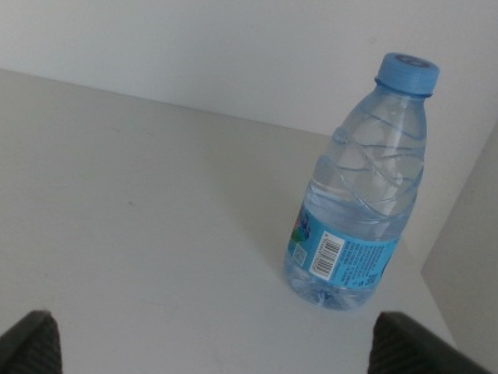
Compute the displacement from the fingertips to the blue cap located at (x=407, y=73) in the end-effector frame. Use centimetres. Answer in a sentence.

For the tool tip to get to the blue cap located at (x=407, y=73), move it 11.4 cm right, 2.6 cm up and 22.1 cm forward.

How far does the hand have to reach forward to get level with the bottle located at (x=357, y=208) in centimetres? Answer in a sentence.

The along-axis distance from the fingertips to the bottle located at (x=357, y=208) works out to 22.8 cm.

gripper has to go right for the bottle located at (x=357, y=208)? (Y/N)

Y

